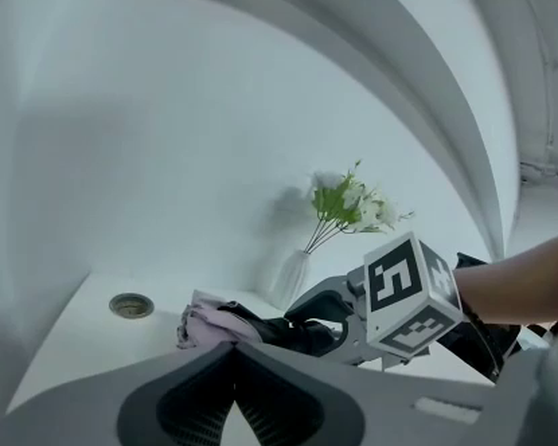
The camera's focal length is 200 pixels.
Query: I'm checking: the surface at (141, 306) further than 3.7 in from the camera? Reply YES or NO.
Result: YES
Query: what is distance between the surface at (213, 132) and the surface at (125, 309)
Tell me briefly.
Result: Straight line: 12.7 in.
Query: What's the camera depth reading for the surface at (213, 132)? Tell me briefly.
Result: The depth is 13.0 in.
